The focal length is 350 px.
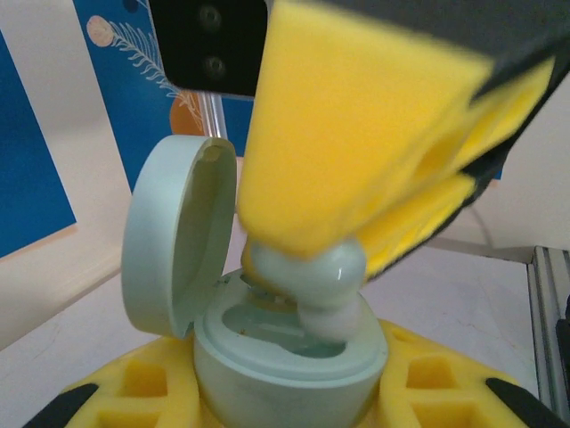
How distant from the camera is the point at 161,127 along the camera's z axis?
0.774 m

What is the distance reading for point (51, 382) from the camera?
1.541 feet

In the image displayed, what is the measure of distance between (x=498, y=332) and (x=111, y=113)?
0.742 metres

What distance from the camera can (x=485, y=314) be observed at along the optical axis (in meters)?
0.513

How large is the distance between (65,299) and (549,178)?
887mm

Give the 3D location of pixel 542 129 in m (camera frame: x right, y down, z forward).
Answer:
(0.428, -0.139, 0.576)

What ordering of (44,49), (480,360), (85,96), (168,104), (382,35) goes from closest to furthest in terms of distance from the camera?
(382,35), (480,360), (44,49), (85,96), (168,104)

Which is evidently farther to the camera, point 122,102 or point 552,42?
point 122,102

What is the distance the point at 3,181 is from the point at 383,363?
64.7 cm

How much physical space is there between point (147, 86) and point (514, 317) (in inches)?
30.61

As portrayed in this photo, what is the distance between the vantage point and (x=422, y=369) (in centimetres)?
6.7

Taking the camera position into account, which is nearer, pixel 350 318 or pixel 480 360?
pixel 350 318

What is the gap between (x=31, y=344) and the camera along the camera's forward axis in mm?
539

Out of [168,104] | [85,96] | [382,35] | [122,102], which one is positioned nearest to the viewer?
[382,35]

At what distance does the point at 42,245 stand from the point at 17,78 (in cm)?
26.5

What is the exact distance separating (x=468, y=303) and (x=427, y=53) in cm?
57.8

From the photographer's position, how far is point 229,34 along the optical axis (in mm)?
120

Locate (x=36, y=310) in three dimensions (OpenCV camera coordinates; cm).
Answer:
(-42.5, 16.6, 59.2)

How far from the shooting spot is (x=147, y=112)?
2.414 feet

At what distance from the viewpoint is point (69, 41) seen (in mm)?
580

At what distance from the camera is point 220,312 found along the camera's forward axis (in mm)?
68

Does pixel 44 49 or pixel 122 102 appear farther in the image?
pixel 122 102

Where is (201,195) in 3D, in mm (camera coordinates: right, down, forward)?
(-19, -4, 80)
